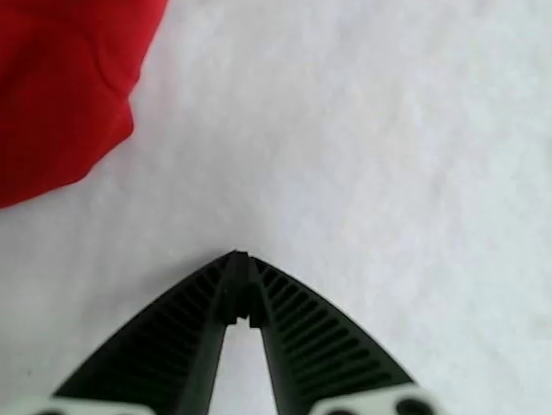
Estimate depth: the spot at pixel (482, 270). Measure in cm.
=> Maybe 12.8 centimeters.
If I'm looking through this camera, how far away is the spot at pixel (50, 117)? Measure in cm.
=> About 9.5 centimeters from the camera.
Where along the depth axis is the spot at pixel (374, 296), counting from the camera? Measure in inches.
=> About 5.1 inches from the camera.
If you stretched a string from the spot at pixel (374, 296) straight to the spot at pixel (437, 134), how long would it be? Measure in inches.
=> Approximately 1.9 inches.
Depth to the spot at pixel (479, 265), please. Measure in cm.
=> That's 12.7 centimeters.
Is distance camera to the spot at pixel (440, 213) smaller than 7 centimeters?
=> No.
